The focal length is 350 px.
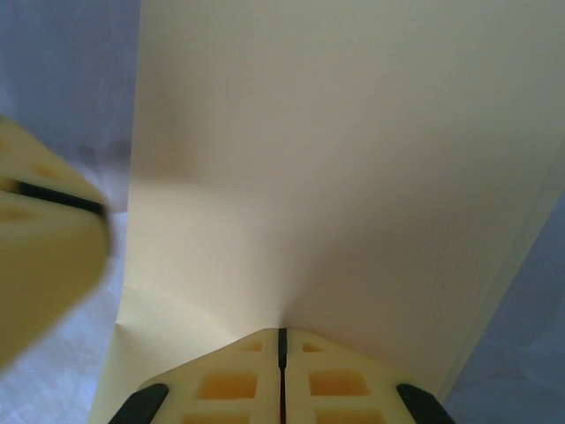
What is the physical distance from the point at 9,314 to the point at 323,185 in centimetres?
6.2

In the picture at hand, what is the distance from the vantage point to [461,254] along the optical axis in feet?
0.228

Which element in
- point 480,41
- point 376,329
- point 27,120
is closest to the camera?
point 480,41

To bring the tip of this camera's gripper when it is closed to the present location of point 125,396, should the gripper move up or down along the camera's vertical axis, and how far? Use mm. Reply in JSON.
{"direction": "down", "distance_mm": 34}

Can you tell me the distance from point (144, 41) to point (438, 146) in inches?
3.17

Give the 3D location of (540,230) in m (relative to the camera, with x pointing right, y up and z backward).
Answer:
(0.047, -0.003, -0.063)

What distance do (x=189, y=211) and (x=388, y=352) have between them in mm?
64

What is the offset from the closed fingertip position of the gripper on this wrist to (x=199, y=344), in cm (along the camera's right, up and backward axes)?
(-2.7, -0.5, -1.6)

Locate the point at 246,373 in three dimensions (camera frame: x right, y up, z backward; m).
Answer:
(-0.007, -0.032, -0.070)

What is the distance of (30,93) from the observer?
12.1cm

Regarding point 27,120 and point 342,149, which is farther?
point 27,120

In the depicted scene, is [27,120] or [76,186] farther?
[27,120]

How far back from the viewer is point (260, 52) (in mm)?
80

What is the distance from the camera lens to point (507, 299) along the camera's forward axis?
0.222 ft

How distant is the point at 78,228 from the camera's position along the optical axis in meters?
0.061

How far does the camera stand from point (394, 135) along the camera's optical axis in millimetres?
71

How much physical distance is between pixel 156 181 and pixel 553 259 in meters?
0.097

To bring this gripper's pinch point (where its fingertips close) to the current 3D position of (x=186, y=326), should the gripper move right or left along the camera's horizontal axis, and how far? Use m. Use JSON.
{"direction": "left", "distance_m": 0.031}

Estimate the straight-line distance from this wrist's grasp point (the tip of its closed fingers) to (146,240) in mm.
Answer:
54

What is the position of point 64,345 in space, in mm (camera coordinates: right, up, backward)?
(-94, -56, -147)

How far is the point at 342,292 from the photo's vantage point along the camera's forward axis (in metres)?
0.083

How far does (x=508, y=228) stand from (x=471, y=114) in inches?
0.89

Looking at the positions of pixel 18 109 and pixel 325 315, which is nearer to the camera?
pixel 325 315

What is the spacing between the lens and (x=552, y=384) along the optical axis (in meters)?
0.067

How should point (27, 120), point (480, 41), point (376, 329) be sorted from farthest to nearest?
point (27, 120), point (376, 329), point (480, 41)

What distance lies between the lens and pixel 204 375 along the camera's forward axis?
68mm
